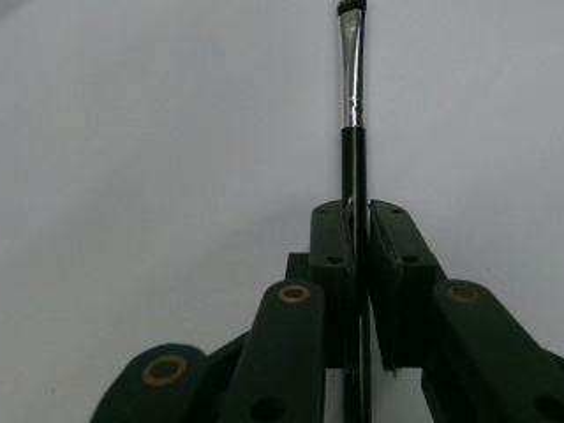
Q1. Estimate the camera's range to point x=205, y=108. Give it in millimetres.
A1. Maybe 126 millimetres.

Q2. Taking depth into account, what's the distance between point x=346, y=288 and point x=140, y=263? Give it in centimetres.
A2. 7.0 centimetres

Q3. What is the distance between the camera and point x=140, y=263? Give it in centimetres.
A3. 11.7 centimetres.

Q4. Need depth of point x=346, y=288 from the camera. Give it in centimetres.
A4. Roughly 7.3 centimetres.

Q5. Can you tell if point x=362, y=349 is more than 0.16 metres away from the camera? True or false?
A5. false

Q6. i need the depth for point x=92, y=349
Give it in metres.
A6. Its depth is about 0.113 metres.

